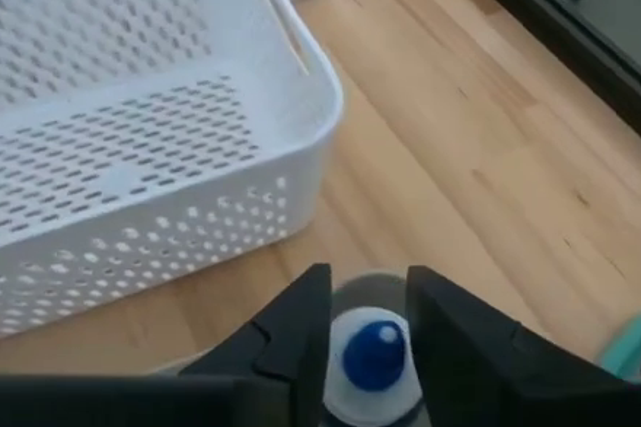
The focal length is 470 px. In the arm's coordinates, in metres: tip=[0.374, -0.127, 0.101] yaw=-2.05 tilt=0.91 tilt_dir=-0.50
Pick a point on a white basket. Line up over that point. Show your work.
White basket: at (108, 96)
Going straight down, the gripper lands at: (351, 378)
Gap right in the image ~ -0.137 m
Gap up in the image ~ 0.152 m
Image right, in the arm's axes = (cos(yaw), sin(yaw)) = (cos(-2.05), sin(-2.05)) = (-0.461, -0.887)
Image up, in the arm's axes = (-sin(yaw), cos(yaw)) = (0.887, -0.461)
Move = gap right * image right + gap up * image up = -0.137 * (-0.461, -0.887) + 0.152 * (0.887, -0.461) = (0.198, 0.051) m
New position = tip + move = (0.374, -0.127) + (0.198, 0.051) = (0.572, -0.076) m
Length of the move = sqrt(0.198**2 + 0.051**2) = 0.204 m
Already lined up (within 0.02 m)? 0.204 >= 0.02, so no
